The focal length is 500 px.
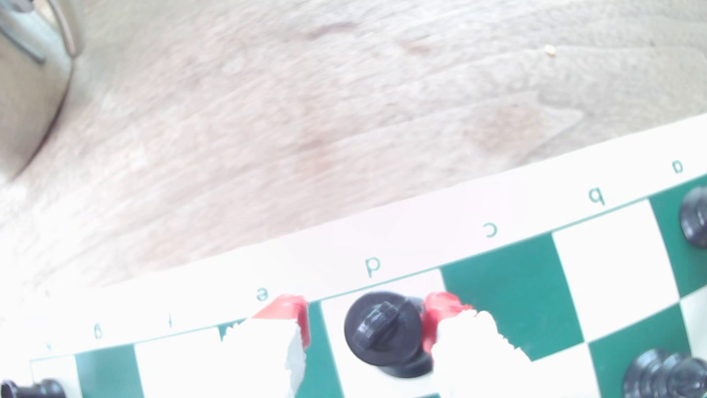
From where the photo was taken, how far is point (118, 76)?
20.7cm

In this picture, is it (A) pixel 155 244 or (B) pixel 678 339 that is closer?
(B) pixel 678 339

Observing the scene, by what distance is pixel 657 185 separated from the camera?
0.465 ft

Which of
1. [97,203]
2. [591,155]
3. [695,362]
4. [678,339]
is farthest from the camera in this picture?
[97,203]

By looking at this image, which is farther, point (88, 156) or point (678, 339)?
point (88, 156)

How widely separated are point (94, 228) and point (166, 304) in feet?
0.171

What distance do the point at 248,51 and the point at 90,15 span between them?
131 mm

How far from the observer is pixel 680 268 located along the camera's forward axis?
0.430 feet

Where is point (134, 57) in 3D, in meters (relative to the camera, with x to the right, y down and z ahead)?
(-0.106, -0.068, 0.208)

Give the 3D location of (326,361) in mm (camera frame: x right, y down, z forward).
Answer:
(-9, 50, 147)

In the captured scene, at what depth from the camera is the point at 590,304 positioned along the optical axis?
13.5 centimetres

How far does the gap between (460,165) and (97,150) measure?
155 mm

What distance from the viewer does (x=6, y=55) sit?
0.163 meters

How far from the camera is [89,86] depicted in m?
0.211

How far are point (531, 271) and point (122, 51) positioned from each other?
0.209m

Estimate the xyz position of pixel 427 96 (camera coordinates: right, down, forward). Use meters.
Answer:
(0.026, -0.036, 0.170)

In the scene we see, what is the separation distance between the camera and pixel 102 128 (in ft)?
0.651

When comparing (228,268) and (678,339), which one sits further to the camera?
(228,268)

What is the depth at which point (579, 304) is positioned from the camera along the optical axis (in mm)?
136

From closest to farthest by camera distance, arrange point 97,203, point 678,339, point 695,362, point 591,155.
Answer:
point 695,362
point 678,339
point 591,155
point 97,203

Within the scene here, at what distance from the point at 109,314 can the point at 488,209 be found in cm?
14.5

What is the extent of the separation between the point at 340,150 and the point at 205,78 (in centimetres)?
7.0

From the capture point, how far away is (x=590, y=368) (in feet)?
0.422
